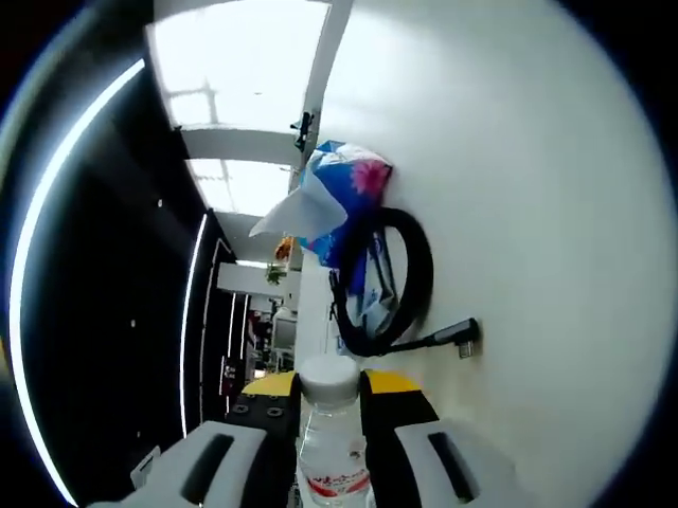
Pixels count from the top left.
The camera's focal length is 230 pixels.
Tell me which of point (392, 315) and point (372, 260) is more distant from the lens. Reply in plain English.
I'd go with point (372, 260).
Tell me which of the blue tissue pack seen at (344, 198) and point (353, 78) is more distant from the lens. Reply in plain English.
I'd go with point (353, 78).
Tell me which of point (194, 101) and point (260, 160) is more distant from the lens. Reply in plain English.
I'd go with point (260, 160).
